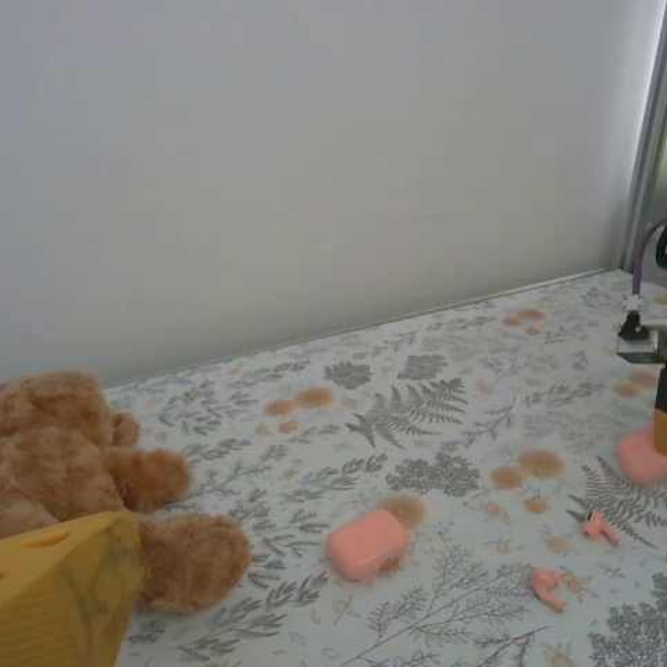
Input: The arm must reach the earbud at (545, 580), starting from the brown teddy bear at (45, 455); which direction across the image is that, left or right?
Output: Right
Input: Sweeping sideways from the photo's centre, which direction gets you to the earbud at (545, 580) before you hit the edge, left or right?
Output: Right
